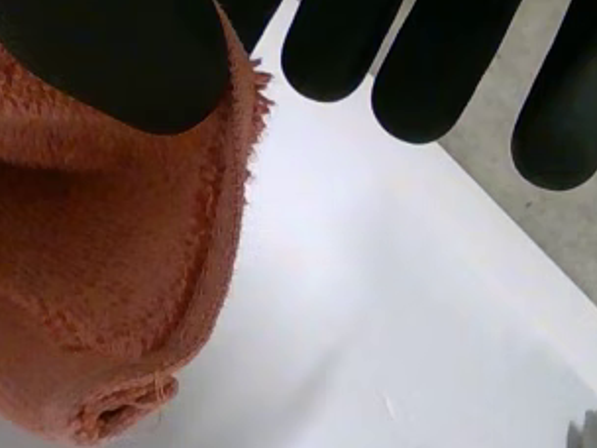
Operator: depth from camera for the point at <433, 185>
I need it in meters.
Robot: Around 0.541 m.
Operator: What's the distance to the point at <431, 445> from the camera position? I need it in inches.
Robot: 11.9 in.
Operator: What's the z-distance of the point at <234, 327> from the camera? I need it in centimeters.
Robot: 26.9 cm from the camera.
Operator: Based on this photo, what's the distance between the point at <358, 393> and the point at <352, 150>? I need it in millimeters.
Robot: About 217 mm apart.
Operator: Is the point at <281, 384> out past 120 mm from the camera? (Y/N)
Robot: Y.
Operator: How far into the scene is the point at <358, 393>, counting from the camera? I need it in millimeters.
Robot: I'd estimate 292 mm.
